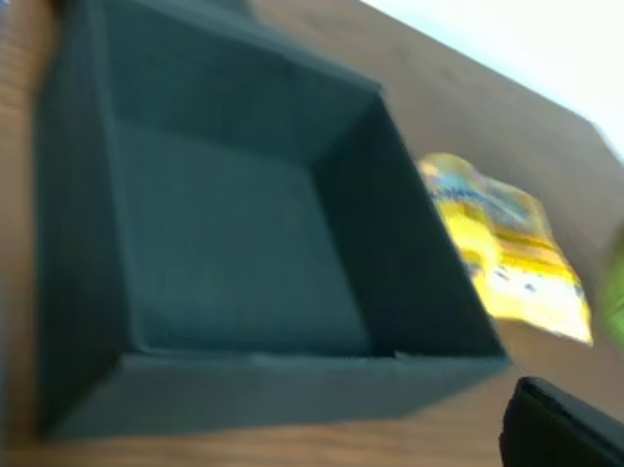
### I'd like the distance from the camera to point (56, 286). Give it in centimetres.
The camera is 22.1 cm from point (56, 286).

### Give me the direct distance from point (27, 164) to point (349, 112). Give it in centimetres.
20.1 cm

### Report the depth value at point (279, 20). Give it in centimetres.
I'd estimate 53.6 cm.

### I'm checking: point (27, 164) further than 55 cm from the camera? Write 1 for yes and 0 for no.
0

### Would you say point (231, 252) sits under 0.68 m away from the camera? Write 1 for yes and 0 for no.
1

